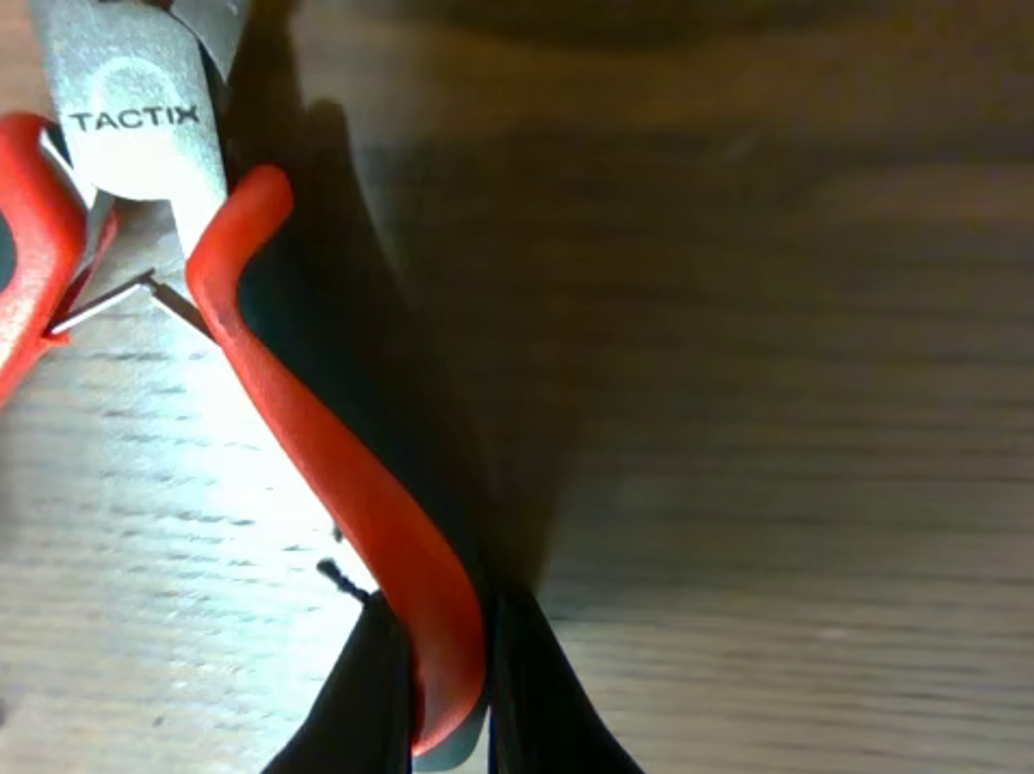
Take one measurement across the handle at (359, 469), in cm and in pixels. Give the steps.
True span ≈ 6.2 cm
Edges: (228, 199), (474, 706)
Span in the image = √((474 - 228)² + (706 - 199)²) = 564 px
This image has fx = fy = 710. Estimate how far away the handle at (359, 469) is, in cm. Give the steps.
Distance = focal length · true span / span in the image = 710 · 6.2 / 564 = 7.8 cm
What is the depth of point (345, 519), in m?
0.07
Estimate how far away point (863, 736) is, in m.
0.10
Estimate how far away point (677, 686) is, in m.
0.10
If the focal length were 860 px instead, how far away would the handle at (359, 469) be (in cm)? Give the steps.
Distance = focal length · true span / span in the image = 860 · 6.2 / 564 = 9.5 cm
